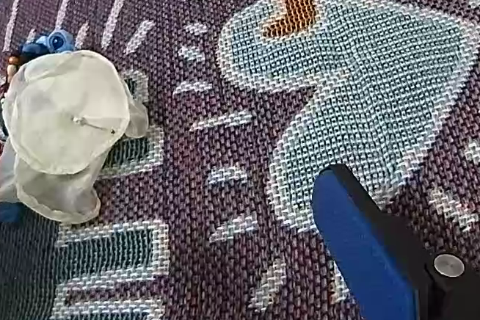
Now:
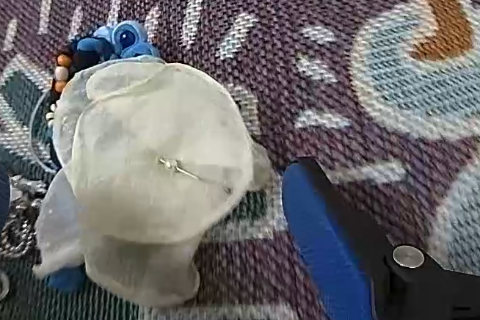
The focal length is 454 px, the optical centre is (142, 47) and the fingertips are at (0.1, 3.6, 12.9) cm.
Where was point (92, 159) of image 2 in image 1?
[24, 121]
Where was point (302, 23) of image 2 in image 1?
[185, 22]
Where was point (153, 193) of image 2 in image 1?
[64, 140]
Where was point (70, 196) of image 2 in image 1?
[12, 152]
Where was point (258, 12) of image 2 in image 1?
[156, 18]
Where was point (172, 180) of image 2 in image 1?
[78, 130]
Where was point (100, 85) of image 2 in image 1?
[33, 70]
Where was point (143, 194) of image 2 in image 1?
[58, 141]
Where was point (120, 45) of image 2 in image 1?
[52, 47]
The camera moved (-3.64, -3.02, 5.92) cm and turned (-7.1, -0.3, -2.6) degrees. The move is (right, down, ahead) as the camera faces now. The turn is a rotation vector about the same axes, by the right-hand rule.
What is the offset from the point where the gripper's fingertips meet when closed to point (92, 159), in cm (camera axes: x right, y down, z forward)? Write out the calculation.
Same point in image 1: (24, 121)
Lens distortion: small
Corrected for the turn = (24, 121) rotated by (7.1, 0.3, 2.6) degrees = (26, 59)
Disparity in y = 59 - 159 = -100 px
Pixels from centre = 59 - 47 = 12 px
Depth = (focal length × move down - pixels from centre × move ahead) / disparity = (454 × (-3.02) - 12 × 5.92) / (-100) = (-1371.08 - 71.04) / (-100) = -1442.12 / (-100) = 14.4 cm
Right of the camera ≈ -1.7 cm
Down from the camera ≈ 3.7 cm
Offset = (right, down, depth) - fingertips = (-1.7, 3.7, 14.4) - (0.1, 3.6, 12.9) = (-1.8, 0.1, 1.5) cm
Would closing now pinch that exact spot? maybe
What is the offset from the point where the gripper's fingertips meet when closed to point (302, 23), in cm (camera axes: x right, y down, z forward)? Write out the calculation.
Same point in image 1: (185, 22)
Lens distortion: small
Corrected for the turn = (185, 22) rotated by (7.1, 0.3, 2.6) degrees = (190, -33)
Disparity in x = 190 - 302 = -112 px
Pixels from centre = 190 - 142 = 48 px
Depth = (focal length × move right - pixels from centre × move ahead) / disparity = (454 × (-3.64) - 48 × 5.92) / (-112) = (-1652.56 - 284.16) / (-112) = -1936.72 / (-112) = 17.3 cm
Right of the camera ≈ 6.3 cm
Down from the camera ≈ -0.9 cm
Offset = (right, down, depth) - fingertips = (6.3, -0.9, 17.3) - (0.1, 3.6, 12.9) = (6.2, -4.5, 4.4) cm
Would closing now pinch that exact spot? no
